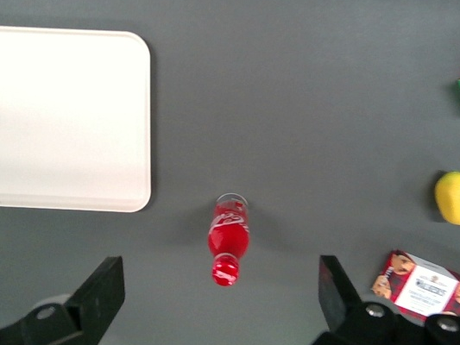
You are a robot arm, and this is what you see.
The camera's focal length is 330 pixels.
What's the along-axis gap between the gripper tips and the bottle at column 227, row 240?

0.225 metres

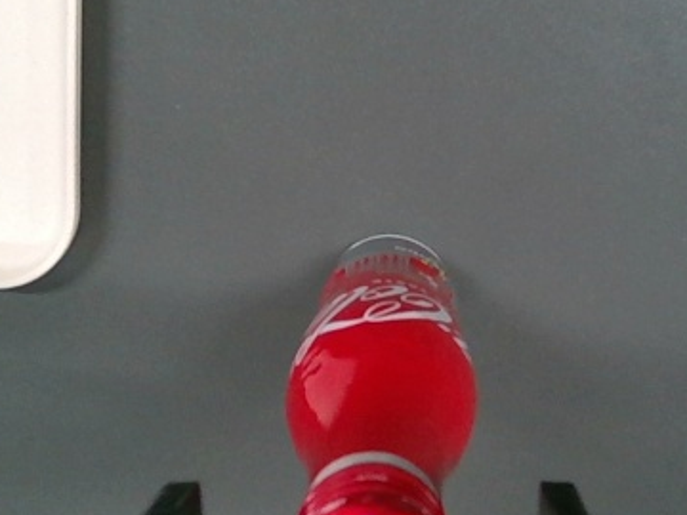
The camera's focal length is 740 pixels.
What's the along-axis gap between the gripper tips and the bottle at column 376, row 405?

0.013 metres

